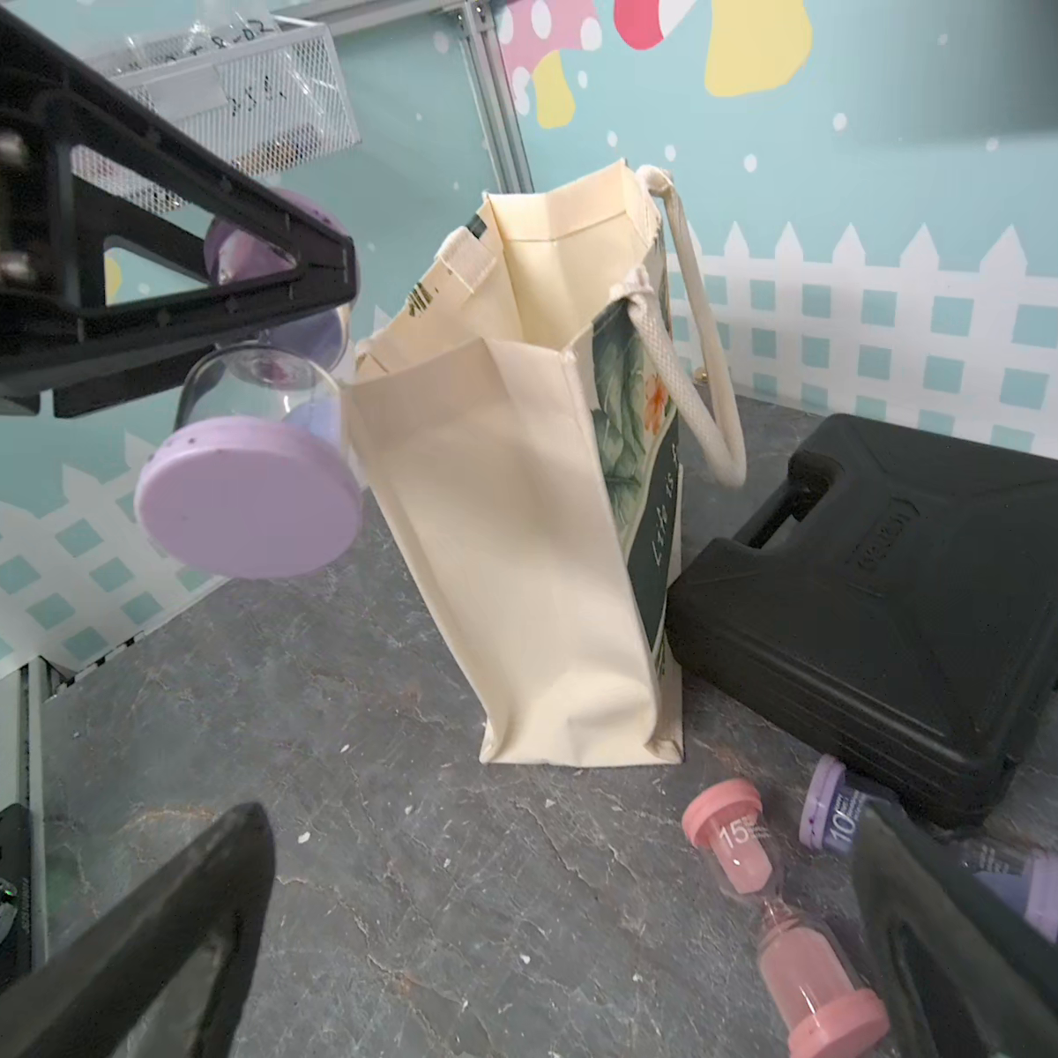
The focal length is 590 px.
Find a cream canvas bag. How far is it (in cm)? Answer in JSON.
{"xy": [521, 394], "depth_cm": 24.7}
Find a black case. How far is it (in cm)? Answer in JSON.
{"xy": [891, 629], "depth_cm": 32.0}
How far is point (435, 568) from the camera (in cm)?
29.3
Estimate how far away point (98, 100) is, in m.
0.121
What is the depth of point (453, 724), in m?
0.426
